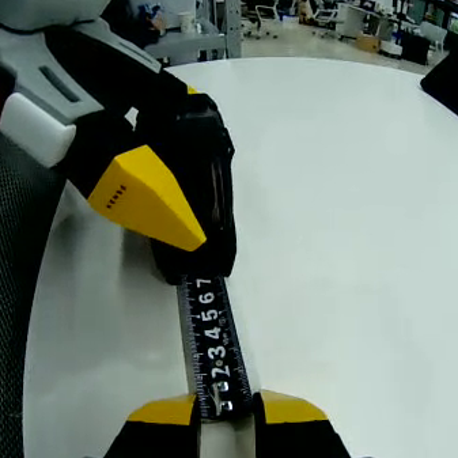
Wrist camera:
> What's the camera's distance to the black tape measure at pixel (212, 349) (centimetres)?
12.7 cm
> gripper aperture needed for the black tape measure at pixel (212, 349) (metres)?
0.025 m
